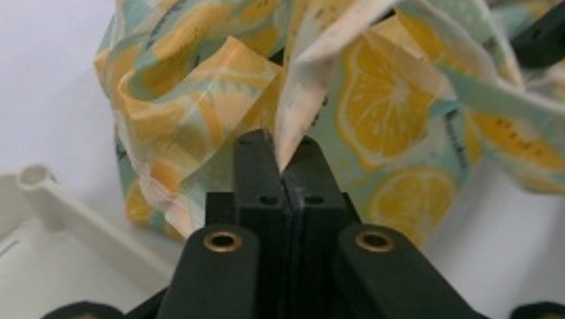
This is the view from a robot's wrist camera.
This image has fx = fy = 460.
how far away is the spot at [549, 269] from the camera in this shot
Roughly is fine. I'd estimate 22 cm.
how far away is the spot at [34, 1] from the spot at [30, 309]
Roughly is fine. It's about 30 cm.
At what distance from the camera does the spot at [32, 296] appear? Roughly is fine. The depth is 20 cm.
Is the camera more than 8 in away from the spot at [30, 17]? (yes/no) Yes.
